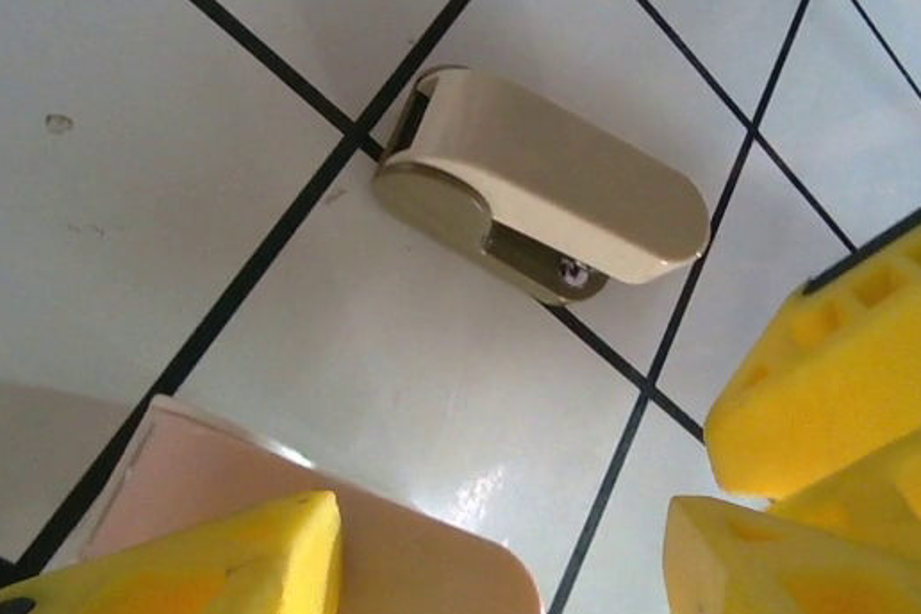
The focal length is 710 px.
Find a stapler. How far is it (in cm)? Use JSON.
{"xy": [493, 170], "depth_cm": 13.1}
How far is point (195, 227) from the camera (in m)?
0.131
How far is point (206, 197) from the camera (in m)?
0.133
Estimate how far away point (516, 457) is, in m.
0.163
